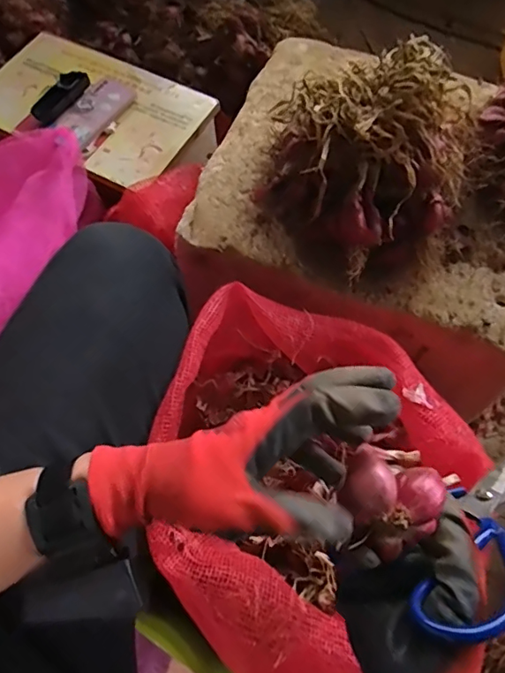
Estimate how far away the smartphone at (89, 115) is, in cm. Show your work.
Opposite edges: (132, 88), (78, 143)
Real size parallel to the image plane ≈ 12.7 cm
Size in the image = √((132 − 78)² + (143 − 88)²) = 77 px
Focal length ≈ 510 px
Depth = focal length × real size / size in the image = 510 × 12.7 / 77 = 84.1 cm
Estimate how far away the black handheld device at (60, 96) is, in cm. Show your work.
Opposite edges: (85, 72), (38, 122)
Real size parallel to the image plane ≈ 11.3 cm
Size in the image = √((85 − 38)² + (122 − 72)²) = 69 px
Depth = focal length × real size / size in the image = 510 × 11.3 / 69 = 83.5 cm
